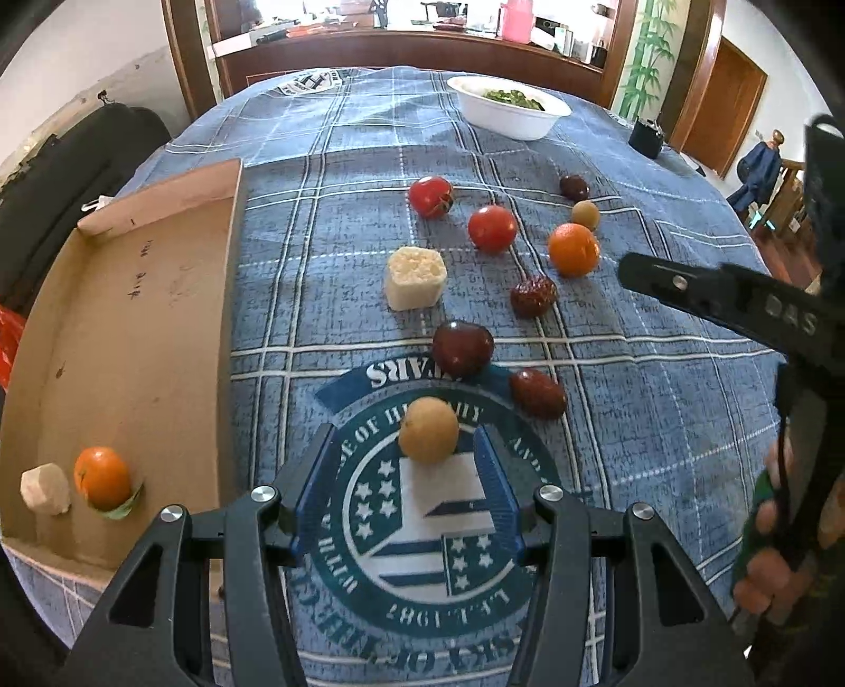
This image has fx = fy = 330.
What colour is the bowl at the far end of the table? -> White
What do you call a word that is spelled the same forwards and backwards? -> A palindrome
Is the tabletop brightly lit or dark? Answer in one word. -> Bright
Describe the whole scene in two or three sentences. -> A table covered with a cloth holds scattered small fruits and a pale, cube-like piece, with a bowl of greens at the far end. A cardboard tray on the left holds an orange fruit and another pale piece. Black gripper jaws reach in from the bottom, and a hand is visible at the right edge.
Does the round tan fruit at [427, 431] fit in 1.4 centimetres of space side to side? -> nope
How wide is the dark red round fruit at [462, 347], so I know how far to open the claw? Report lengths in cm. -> 2.9 centimetres
